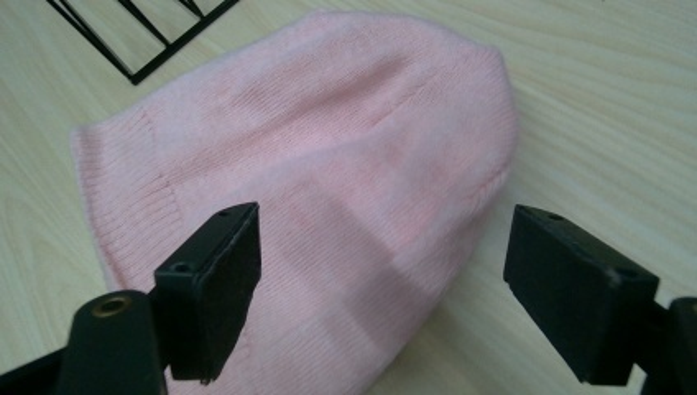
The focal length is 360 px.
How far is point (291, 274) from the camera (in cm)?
15.3
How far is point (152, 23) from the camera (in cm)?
25.4
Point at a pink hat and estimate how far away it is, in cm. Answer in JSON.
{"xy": [303, 165], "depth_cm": 16.6}
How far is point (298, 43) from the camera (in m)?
0.173
